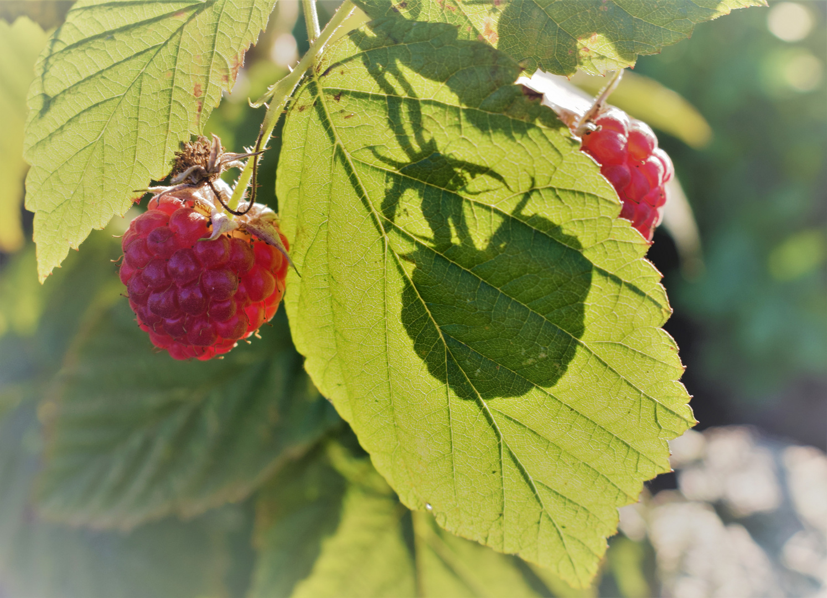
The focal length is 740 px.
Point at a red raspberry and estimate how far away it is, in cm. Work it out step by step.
Position in the image: (197, 281)
Endpoints: (123, 236), (269, 320)
Size in the image = √((269 − 123)² + (320 − 236)²) = 168 px
Actual size ≈ 2.1 cm
Distance = focal length × actual size / size in the image = 740 × 2.1 / 168 = 9.2 cm
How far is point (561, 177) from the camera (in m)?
0.077
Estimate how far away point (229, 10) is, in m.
0.081
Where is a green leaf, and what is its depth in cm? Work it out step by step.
Position in the image: (475, 294)
Endpoints: (351, 34), (595, 567)
Size in the image = √((595 − 351)² + (567 − 34)²) = 586 px
Actual size ≈ 6.5 cm
Distance = focal length × actual size / size in the image = 740 × 6.5 / 586 = 8.2 cm
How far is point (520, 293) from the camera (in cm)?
8.2
